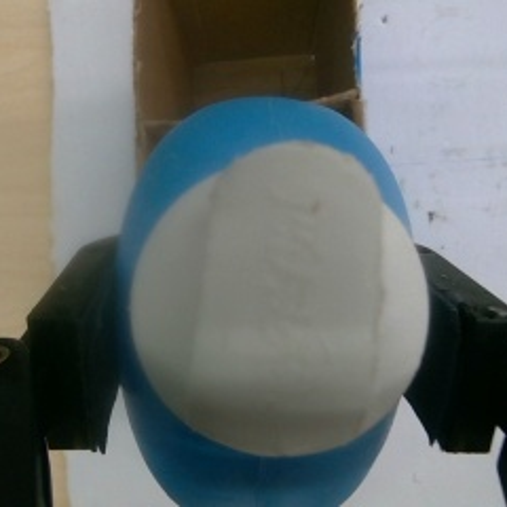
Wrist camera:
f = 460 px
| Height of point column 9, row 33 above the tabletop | 0.0 centimetres. |
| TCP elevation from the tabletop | 25.6 centimetres. |
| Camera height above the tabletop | 36.9 centimetres. |
